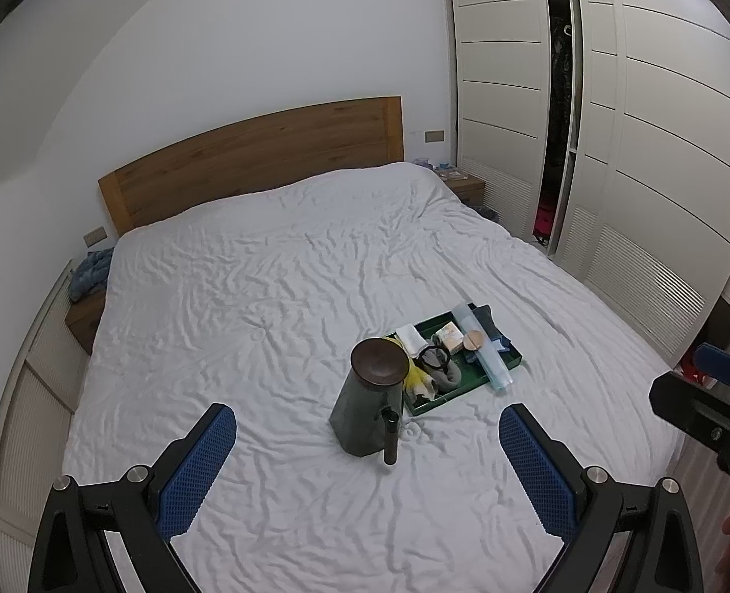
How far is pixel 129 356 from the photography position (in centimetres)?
87.9

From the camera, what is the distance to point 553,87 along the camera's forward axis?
126.0cm

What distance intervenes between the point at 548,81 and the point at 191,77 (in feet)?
6.555

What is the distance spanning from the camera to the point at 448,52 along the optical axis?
1699mm

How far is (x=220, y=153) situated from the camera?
1554mm

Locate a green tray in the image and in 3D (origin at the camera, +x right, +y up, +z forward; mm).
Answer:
[508,363], at (400, -180, 796)

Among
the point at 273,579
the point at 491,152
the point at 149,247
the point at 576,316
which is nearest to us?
the point at 273,579

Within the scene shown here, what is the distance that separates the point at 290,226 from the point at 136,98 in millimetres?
1289

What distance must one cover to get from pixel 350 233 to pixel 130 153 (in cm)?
144.8

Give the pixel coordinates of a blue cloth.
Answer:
(88,275)

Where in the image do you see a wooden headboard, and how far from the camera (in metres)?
(256,157), 1.653 metres

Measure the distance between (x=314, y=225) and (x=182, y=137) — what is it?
3.446ft

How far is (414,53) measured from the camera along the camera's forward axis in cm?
164.6

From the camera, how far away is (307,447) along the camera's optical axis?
66.6 cm

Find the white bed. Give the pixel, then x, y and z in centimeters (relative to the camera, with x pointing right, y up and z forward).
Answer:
[281, 290], at (-28.7, 2.2, 105.8)

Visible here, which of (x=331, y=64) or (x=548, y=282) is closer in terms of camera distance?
(x=548, y=282)

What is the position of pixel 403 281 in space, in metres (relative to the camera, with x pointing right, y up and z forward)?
(0.133, 0.052, 1.082)

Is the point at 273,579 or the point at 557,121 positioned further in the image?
the point at 557,121

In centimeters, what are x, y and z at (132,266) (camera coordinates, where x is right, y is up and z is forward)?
(-111.5, 16.4, 121.4)

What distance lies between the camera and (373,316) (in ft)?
3.171

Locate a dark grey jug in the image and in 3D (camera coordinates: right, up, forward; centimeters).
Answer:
(366, 408), at (0.4, -21.5, 58.1)

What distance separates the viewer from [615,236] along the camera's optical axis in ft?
4.035
